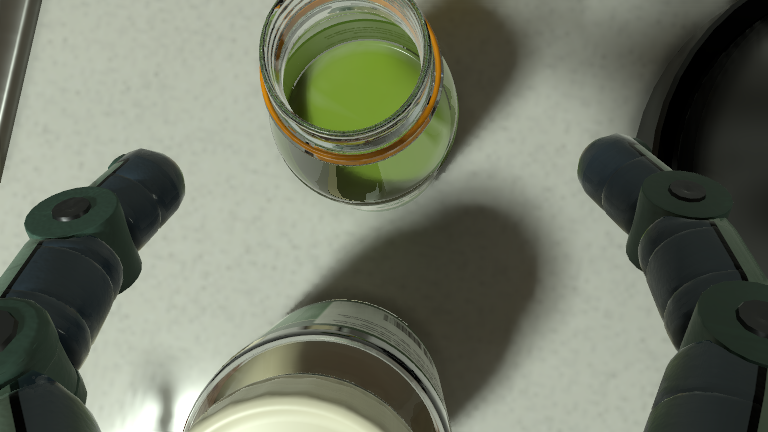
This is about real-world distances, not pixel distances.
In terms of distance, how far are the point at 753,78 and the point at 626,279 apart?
0.316 feet

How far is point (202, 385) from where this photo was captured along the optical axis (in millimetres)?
268

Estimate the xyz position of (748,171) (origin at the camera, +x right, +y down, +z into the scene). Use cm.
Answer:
(12.0, -1.5, 19.8)

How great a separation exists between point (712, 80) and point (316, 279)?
180 millimetres

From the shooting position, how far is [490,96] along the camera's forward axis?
0.873ft

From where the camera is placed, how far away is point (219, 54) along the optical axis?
10.65 inches

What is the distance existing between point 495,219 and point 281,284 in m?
0.10

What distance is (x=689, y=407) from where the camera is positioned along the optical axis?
0.168 feet

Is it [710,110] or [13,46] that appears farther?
[13,46]

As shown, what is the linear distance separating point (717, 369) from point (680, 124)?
0.22 meters

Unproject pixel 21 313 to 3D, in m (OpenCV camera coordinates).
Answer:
(-0.037, 0.010, 0.062)

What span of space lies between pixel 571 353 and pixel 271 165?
0.16 m

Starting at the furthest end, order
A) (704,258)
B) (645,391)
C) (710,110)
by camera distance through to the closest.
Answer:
(645,391), (710,110), (704,258)

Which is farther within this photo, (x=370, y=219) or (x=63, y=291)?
(x=370, y=219)

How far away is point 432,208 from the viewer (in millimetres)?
266

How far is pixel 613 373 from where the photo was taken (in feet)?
0.86

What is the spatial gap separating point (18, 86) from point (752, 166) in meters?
0.30

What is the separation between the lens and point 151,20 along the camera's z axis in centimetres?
27.2

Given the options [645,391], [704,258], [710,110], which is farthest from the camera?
[645,391]

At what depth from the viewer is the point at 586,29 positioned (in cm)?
26.5

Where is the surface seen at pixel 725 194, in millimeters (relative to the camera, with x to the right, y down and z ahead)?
(43, -3, 75)

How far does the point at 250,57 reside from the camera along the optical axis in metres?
0.27

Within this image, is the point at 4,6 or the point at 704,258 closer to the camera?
the point at 704,258
